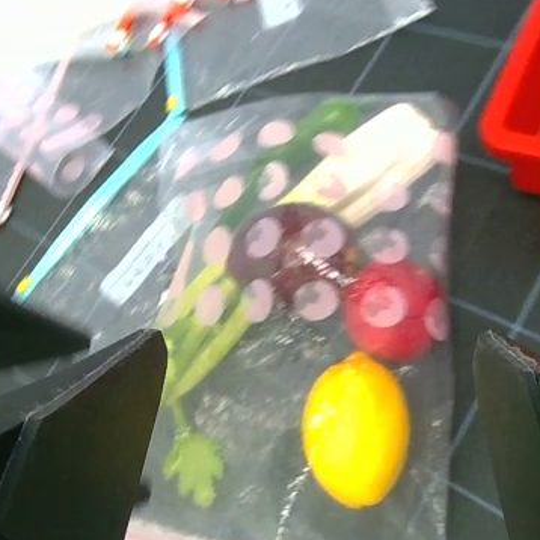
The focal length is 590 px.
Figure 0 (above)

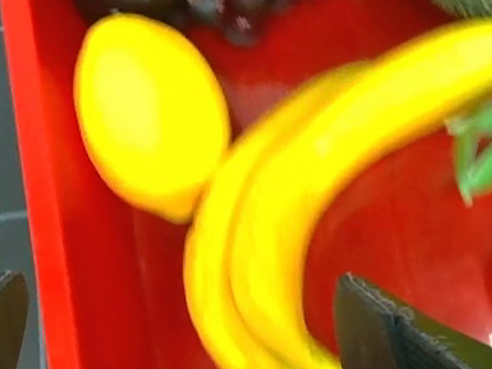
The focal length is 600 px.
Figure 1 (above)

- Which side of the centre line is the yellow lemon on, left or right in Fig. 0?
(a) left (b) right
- (b)
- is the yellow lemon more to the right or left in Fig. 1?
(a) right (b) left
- (b)
